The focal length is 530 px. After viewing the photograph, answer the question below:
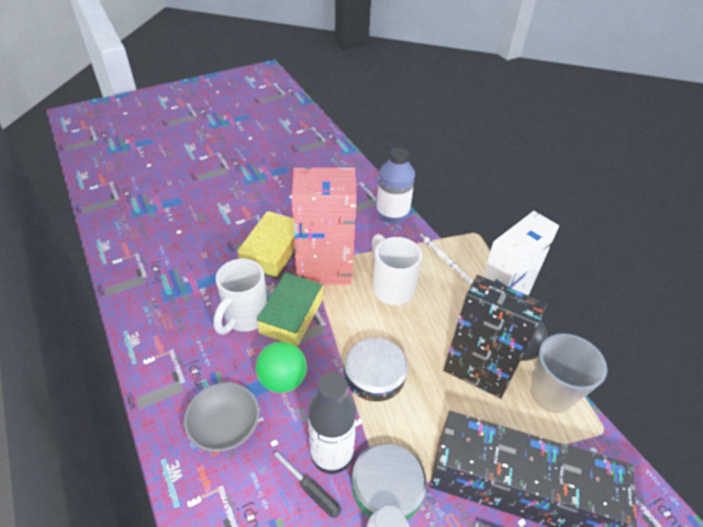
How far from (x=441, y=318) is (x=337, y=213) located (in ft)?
0.756

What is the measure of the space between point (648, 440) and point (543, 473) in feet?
4.267

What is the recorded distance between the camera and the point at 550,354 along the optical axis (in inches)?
27.77

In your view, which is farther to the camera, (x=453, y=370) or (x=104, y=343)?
(x=104, y=343)

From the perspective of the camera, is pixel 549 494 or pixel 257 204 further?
pixel 257 204

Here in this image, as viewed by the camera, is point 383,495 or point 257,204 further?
point 257,204

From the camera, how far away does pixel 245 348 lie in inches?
29.69

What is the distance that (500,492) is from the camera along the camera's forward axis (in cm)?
58.1

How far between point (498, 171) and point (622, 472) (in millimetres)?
2101

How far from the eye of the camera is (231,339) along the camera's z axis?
76.3 centimetres

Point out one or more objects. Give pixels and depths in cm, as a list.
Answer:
- sponge [270, 244]: 84.5 cm
- box [532, 475]: 57.2 cm
- can [389, 480]: 59.9 cm

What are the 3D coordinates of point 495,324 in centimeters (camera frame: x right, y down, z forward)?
(17.0, 7.2, 62.4)

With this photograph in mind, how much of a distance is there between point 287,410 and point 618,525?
395 mm

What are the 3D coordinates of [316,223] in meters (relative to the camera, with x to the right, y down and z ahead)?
(-0.049, -0.057, 0.743)

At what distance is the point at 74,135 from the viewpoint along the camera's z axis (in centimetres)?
110.2

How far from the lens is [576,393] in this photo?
2.117 ft

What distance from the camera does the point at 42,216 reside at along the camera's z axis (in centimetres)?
126.0

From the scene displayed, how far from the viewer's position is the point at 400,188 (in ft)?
2.916
